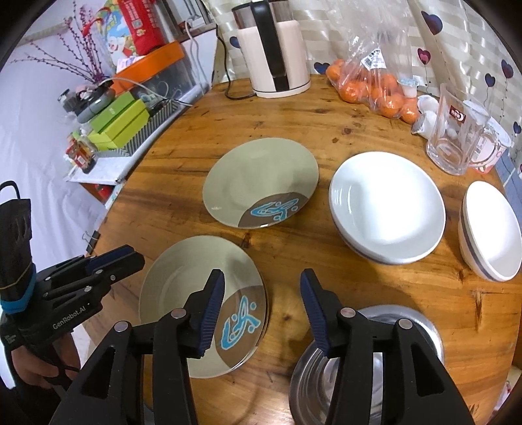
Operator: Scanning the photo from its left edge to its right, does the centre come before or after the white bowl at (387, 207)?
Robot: Before
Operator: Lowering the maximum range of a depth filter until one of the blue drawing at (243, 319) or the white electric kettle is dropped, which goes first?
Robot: The white electric kettle
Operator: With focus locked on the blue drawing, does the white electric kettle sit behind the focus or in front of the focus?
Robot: Behind the focus
